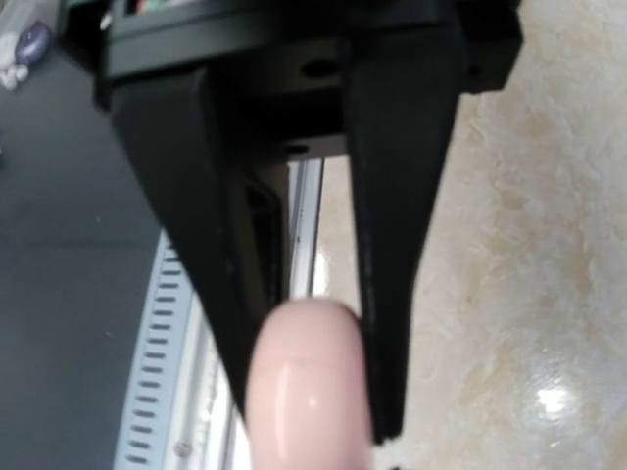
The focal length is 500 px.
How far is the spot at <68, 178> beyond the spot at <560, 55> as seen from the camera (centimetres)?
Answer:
6.9 cm
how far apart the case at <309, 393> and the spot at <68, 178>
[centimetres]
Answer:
45.1 cm
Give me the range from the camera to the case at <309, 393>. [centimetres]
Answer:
8.0 cm
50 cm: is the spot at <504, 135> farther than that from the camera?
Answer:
Nope
